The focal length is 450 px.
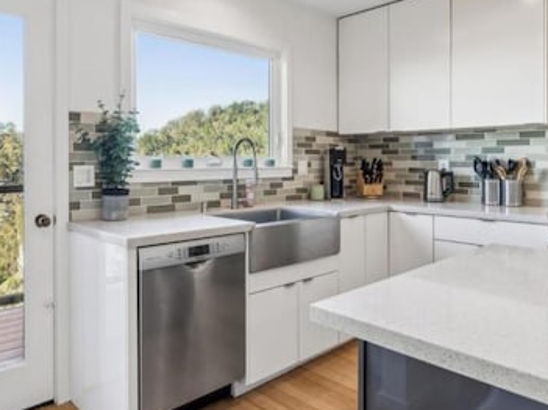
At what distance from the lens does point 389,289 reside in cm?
114

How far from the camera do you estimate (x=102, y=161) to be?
2.23 meters

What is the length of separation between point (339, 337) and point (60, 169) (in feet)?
6.49

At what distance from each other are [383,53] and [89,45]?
226 cm

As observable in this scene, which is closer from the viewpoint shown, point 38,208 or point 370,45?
point 38,208

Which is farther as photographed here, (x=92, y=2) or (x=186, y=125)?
(x=186, y=125)

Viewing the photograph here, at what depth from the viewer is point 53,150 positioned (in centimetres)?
208

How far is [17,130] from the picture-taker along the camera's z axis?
1.96 meters

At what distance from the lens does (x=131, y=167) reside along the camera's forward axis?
229 cm

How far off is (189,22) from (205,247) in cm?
147

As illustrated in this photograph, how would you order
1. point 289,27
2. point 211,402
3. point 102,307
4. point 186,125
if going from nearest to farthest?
point 102,307 → point 211,402 → point 186,125 → point 289,27

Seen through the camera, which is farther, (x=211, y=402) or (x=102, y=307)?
(x=211, y=402)

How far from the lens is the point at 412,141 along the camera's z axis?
12.4 ft

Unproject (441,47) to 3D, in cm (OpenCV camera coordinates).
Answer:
(114, -111, 320)

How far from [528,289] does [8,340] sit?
6.77ft

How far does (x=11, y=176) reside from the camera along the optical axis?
196cm

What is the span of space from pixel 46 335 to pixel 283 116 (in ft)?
7.13

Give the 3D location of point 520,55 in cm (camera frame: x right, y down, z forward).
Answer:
(149, -93, 288)

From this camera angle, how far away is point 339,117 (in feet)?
12.5

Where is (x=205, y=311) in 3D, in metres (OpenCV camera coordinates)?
(-0.33, 0.48, 2.09)

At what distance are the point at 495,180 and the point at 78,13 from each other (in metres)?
2.83

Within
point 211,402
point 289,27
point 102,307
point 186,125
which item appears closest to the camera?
point 102,307

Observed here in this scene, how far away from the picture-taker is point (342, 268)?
2932 millimetres
